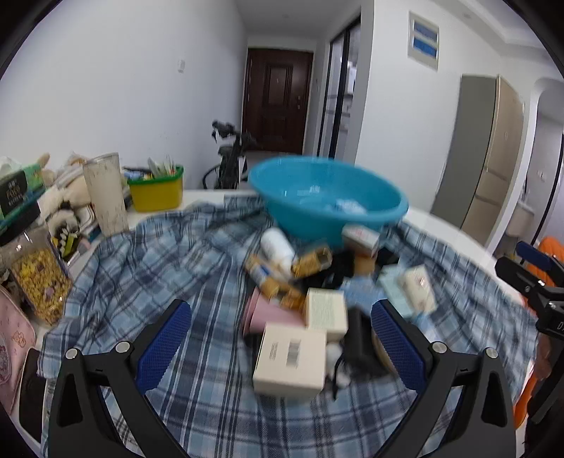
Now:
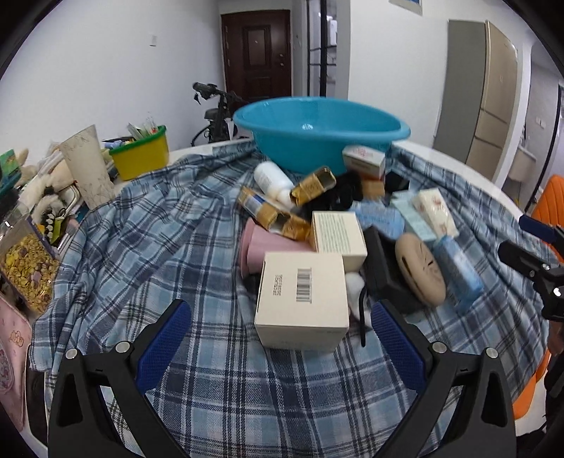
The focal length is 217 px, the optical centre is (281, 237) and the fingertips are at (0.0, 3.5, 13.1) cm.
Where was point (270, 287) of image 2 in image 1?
[267, 352]
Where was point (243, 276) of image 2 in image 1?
[244, 335]
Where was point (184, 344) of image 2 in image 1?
[187, 381]
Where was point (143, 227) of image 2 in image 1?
[156, 270]
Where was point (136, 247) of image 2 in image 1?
[149, 288]
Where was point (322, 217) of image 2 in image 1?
[315, 295]
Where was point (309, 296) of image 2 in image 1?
[296, 362]
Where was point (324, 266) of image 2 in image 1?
[311, 339]
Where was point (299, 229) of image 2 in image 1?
[295, 300]
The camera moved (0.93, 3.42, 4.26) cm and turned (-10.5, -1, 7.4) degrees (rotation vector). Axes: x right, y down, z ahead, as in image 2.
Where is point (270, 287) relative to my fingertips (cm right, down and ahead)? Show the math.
In image 1: (267, 352)
Lens distortion: too large to triangulate
Depth by eye ≈ 14.0 cm
Right of the camera = (x - centre x) · depth / focal length = (270 - 281) · 14.0 / 217 = -0.7 cm
Down from the camera = (y - centre y) · depth / focal length = (287 - 237) · 14.0 / 217 = 3.2 cm
Offset = (right, down, depth) - fingertips = (-0.7, 3.2, 14.0) - (0.0, 3.5, 13.1) = (-0.7, -0.3, 0.9) cm
Is that point where the fingertips would close? maybe
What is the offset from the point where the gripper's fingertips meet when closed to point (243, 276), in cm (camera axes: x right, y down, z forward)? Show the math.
In image 1: (244, 335)
Lens distortion: too large to triangulate
Depth by eye ≈ 18.9 cm
Right of the camera = (x - centre x) · depth / focal length = (243 - 281) · 18.9 / 217 = -3.3 cm
Down from the camera = (y - centre y) · depth / focal length = (276 - 237) · 18.9 / 217 = 3.4 cm
Offset = (right, down, depth) - fingertips = (-3.3, 3.4, 18.9) - (0.0, 3.5, 13.1) = (-3.3, -0.1, 5.8) cm
Is that point where the fingertips would close? no
